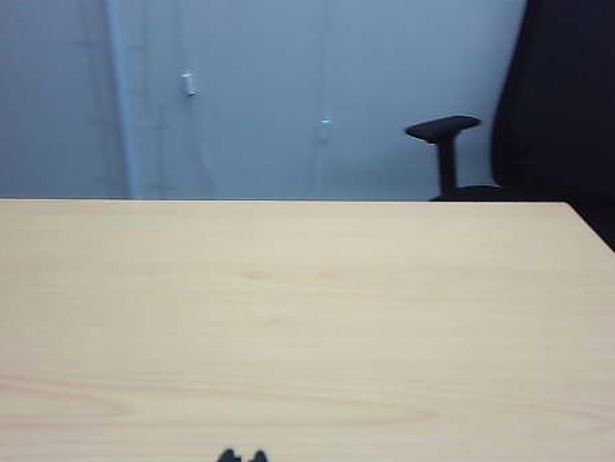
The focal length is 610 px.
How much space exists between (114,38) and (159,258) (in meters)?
1.37

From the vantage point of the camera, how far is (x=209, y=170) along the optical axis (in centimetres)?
192.8

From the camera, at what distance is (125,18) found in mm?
1746

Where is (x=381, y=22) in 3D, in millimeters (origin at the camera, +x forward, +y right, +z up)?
(1712, 204, 576)

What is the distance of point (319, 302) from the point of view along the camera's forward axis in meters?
0.51

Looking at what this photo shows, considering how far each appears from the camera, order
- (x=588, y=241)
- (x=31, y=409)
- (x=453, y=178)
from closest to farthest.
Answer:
(x=31, y=409)
(x=588, y=241)
(x=453, y=178)

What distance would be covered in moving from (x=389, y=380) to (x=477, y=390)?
0.187 ft

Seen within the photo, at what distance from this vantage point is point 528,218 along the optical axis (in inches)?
26.41

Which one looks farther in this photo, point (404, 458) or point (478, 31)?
point (478, 31)

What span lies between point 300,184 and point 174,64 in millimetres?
514

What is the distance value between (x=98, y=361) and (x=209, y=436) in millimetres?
119

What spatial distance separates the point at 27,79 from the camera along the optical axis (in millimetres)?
1830

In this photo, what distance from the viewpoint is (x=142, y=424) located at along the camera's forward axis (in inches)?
14.83

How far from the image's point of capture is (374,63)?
1758 millimetres

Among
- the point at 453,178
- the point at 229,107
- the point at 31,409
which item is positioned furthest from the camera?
the point at 229,107

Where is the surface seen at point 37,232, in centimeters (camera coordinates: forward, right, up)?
(64.9, -28.4, -0.1)

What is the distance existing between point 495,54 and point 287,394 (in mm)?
1553

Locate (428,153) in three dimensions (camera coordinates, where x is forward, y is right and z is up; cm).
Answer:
(185.6, 36.4, 23.2)

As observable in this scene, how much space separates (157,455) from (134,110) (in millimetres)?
1648

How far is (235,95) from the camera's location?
1826mm

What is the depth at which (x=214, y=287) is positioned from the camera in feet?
1.76

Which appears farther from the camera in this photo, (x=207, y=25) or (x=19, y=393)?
(x=207, y=25)

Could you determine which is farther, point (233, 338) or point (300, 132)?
point (300, 132)
